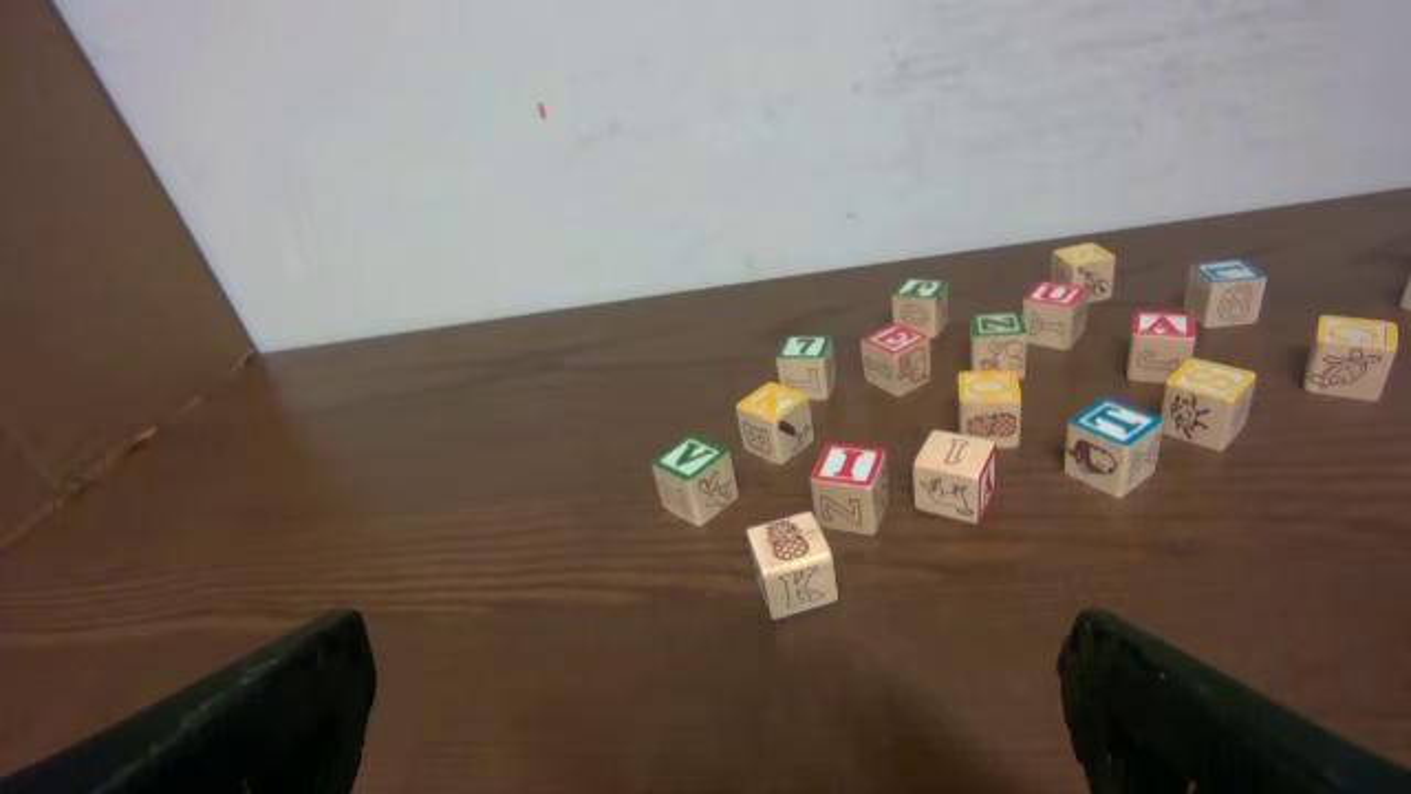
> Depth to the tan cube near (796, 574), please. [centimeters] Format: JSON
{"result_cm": 29.4}
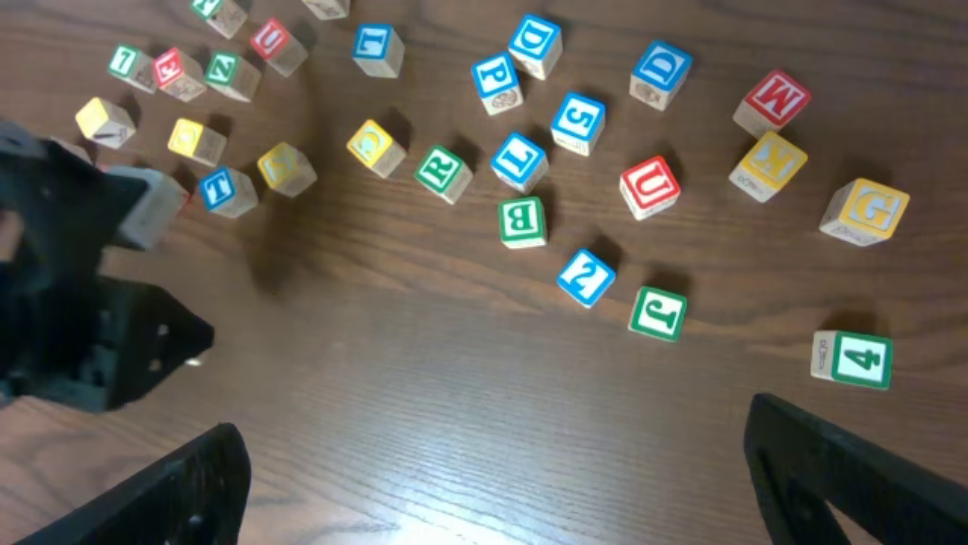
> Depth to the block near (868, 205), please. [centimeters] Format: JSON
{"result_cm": 29.8}
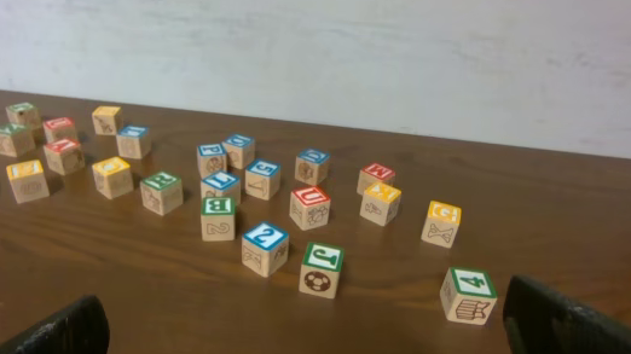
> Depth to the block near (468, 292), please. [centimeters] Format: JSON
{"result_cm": 29.4}
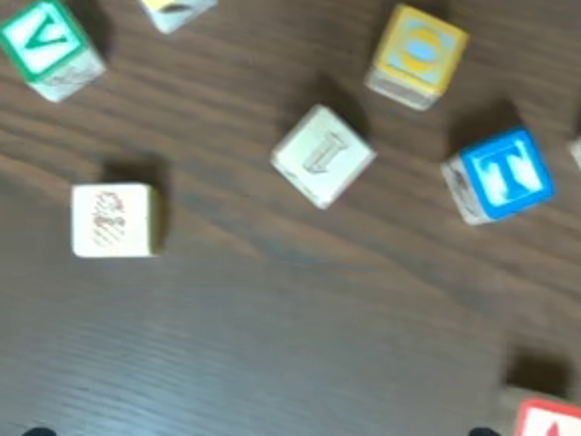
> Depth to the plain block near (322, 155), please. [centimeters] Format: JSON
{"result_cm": 27.0}
